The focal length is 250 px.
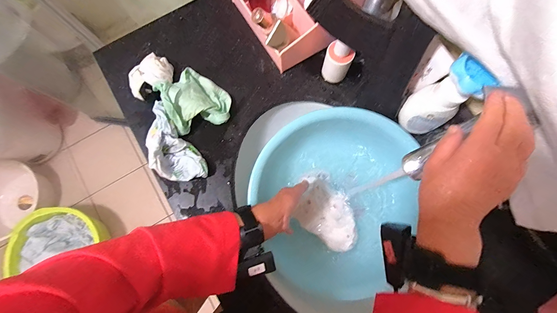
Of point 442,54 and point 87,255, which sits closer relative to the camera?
point 87,255

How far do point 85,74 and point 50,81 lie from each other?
0.162 metres

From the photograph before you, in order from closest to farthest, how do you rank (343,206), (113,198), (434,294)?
(434,294)
(343,206)
(113,198)

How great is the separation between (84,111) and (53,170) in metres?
0.358

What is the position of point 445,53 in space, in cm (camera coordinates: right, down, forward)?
(25.1, -15.5, 38.0)

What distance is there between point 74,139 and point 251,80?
1354 mm

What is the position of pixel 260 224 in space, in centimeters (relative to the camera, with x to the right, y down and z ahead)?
(-2.6, 9.9, 36.9)

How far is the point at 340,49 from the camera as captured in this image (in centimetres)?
44.7

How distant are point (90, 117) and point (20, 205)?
1.804 ft

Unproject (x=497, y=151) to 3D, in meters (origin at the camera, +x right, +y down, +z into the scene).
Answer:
(0.208, -0.005, 0.239)

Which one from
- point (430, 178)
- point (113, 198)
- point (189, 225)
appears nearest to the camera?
point (430, 178)

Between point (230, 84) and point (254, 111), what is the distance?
8.2 cm

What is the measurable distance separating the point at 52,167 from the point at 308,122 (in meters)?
1.536

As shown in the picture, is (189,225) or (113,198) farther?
(113,198)

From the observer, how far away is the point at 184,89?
19.16 inches

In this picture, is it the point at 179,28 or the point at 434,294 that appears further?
the point at 179,28

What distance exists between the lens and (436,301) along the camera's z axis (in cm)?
23.2

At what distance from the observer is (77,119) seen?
4.508 ft

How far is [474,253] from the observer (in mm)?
244

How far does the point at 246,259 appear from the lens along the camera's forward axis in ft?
1.197

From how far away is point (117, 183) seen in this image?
1.327m

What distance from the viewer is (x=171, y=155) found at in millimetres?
487

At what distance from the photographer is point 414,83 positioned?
440 mm
